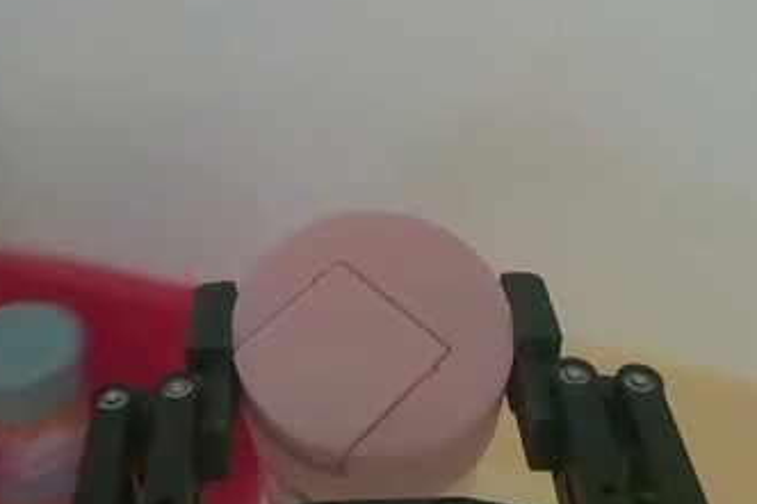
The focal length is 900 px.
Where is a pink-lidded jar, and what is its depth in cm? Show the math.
Pixel: (354, 361)
Edges: (236, 367), (511, 343)
Apparent size = sqrt((511 - 236)^2 + (367 - 343)^2) = 276 px
Real size: about 4.8 cm
Distance = focal length * real size / apparent size = 900 * 4.8 / 276 = 15.7 cm
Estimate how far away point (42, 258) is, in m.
0.422
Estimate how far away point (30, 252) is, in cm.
43.0
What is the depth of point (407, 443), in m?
0.148
